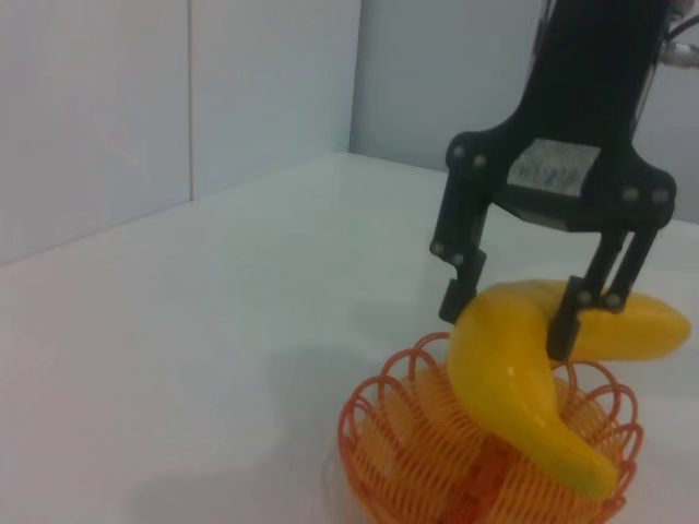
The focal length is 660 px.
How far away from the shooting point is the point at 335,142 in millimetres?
1033

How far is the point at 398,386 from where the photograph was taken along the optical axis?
13.78 inches

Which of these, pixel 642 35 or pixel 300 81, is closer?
pixel 642 35

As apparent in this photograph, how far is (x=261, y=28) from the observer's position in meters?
0.782

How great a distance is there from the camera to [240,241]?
2.083 feet

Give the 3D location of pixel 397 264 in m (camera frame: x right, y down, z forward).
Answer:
(0.051, 0.000, 0.616)

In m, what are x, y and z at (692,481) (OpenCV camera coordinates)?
(0.189, 0.117, 0.362)

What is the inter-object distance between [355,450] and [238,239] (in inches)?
14.57

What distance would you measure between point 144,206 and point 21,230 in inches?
5.67

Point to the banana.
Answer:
(513, 372)

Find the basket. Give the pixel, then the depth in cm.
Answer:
(437,460), 33.6 cm

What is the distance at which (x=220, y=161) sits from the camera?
76.9 cm

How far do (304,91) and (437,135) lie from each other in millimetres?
233

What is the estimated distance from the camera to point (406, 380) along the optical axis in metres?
0.358

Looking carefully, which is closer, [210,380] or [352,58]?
[210,380]

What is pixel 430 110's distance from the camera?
1014mm

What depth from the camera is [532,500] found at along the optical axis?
0.317 metres

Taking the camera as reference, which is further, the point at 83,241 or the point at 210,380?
the point at 83,241

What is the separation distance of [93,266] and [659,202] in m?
0.437
